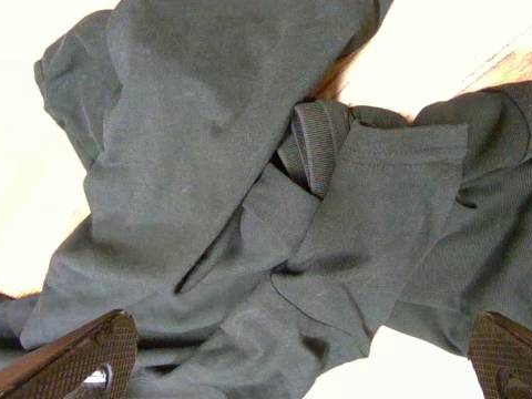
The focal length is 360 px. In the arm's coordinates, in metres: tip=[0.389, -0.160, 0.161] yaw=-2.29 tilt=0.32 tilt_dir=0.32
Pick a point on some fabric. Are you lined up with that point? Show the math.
Fabric: at (477, 211)
Spot straight below the gripper: (355, 217)
Gap right in the picture ~ 0.066 m
Gap up in the picture ~ -0.007 m
Picture right, in the arm's axes = (cos(yaw), sin(yaw)) = (cos(-2.29), sin(-2.29)) = (-0.659, -0.752)
Picture up, in the arm's axes = (-sin(yaw), cos(yaw)) = (0.752, -0.659)
Move = gap right * picture right + gap up * picture up = 0.066 * (-0.659, -0.752) + (-0.007) * (0.752, -0.659) = (-0.049, -0.045) m
Goal = tip + move = (0.389, -0.160) + (-0.049, -0.045) = (0.340, -0.205) m
Distance to move = sqrt((-0.049)**2 + (-0.045)**2) = 0.067 m
Lined up (within 0.02 m)? 0.067 >= 0.02, so no
